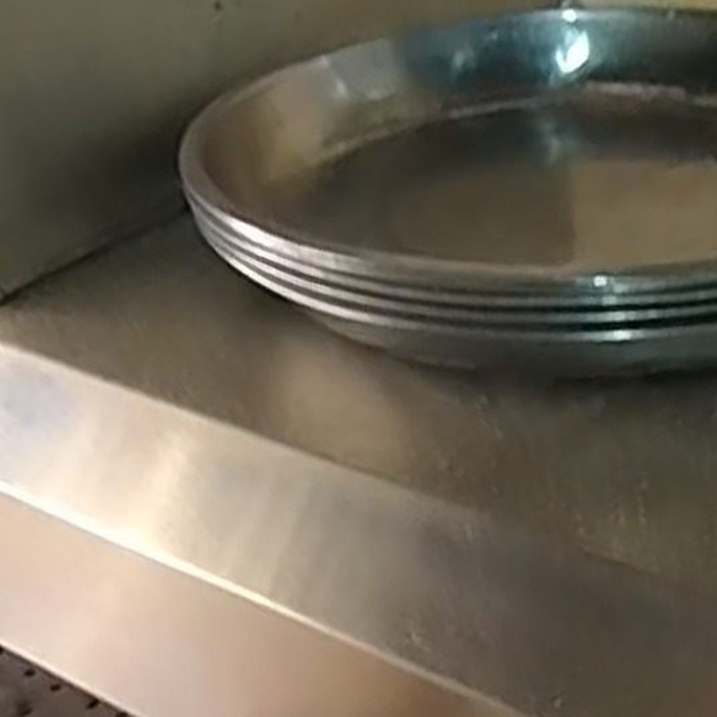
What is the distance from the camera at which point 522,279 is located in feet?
0.72

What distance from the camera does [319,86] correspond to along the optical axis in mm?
368

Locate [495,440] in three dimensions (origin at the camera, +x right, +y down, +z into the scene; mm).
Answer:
(31, 19, 242)

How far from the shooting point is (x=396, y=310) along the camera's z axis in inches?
9.26

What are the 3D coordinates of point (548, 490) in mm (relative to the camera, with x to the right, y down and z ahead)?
(40, 28, 223)

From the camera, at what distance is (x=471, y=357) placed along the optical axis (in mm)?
250

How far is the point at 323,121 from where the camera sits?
1.180ft

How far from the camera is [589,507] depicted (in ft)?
0.71

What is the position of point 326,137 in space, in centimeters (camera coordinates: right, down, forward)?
(-0.8, -6.7, 35.7)

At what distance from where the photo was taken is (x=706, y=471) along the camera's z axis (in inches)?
8.72

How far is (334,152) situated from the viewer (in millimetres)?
356

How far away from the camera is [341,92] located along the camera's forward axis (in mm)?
369
